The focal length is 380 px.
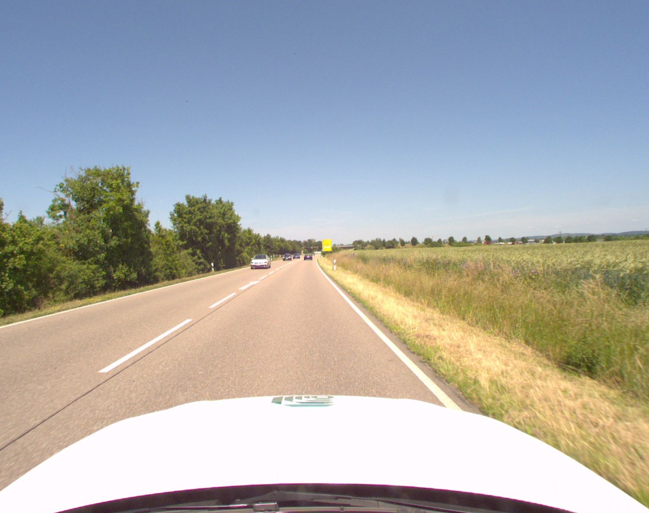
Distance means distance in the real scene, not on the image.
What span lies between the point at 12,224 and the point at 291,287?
10.6 metres

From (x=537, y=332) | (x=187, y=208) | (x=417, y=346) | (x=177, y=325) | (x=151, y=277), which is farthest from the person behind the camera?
(x=187, y=208)

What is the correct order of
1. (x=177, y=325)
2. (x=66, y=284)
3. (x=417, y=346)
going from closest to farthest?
(x=417, y=346) < (x=177, y=325) < (x=66, y=284)

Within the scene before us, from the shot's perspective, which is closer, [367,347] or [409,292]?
[367,347]

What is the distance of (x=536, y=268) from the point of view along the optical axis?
10728 millimetres

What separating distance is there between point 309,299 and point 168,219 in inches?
1008

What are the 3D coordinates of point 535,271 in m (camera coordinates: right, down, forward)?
(5.82, 0.41, 11.13)

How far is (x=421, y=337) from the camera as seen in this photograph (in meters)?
6.66

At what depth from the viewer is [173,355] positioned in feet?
18.7

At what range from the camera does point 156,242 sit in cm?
2506

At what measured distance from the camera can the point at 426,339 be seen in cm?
650

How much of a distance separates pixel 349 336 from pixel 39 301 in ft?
38.9

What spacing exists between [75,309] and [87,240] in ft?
18.7

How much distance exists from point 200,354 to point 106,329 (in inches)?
130

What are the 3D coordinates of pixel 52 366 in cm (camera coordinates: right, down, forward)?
(-382, 151, 510)

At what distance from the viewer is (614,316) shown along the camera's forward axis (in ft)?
20.6

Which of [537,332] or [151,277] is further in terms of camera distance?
[151,277]

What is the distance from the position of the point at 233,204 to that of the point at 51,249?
2894cm

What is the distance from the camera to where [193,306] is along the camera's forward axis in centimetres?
1096

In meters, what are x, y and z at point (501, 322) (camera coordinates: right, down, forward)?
(3.59, 1.33, 8.15)

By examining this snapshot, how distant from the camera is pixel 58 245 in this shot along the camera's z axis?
15.7 meters

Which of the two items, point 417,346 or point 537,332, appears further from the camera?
point 537,332

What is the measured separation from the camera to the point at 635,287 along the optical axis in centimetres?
857
